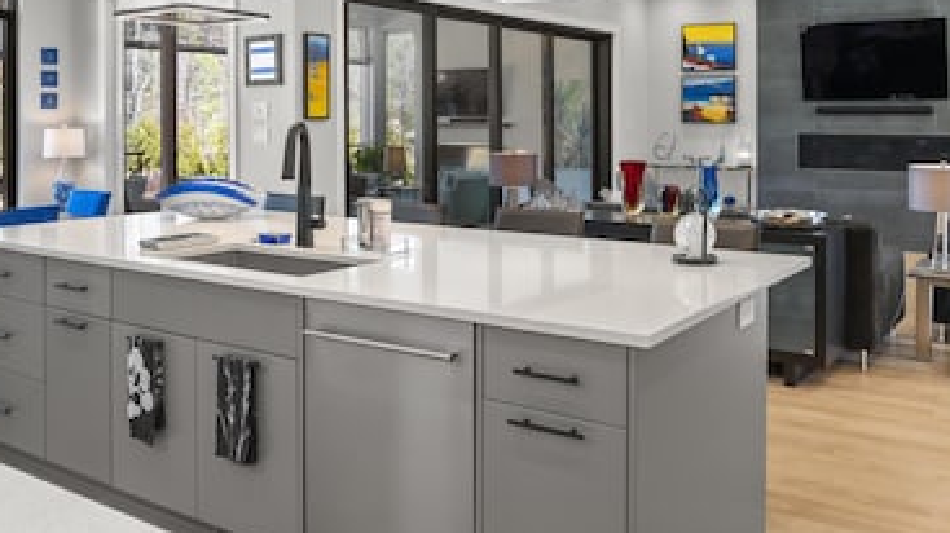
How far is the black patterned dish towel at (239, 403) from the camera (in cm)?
265.0
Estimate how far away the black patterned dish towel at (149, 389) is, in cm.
287.1
